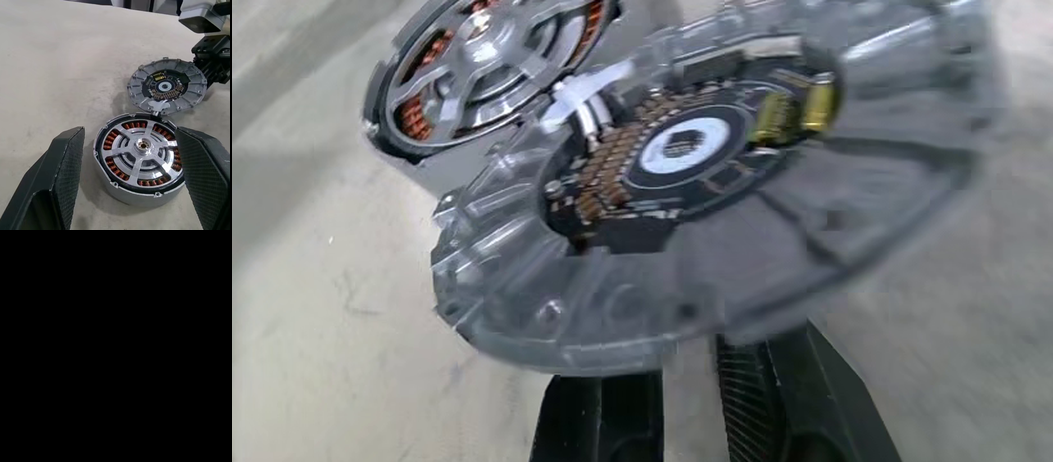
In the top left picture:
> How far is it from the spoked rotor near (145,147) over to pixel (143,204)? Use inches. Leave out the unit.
1.8
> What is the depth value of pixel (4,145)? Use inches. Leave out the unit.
7.8
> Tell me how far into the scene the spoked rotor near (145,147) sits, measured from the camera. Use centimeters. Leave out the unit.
16.7
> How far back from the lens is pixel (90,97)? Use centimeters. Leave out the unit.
25.8
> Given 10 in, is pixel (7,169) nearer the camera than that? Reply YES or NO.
YES
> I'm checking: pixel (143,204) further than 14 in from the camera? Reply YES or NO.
NO
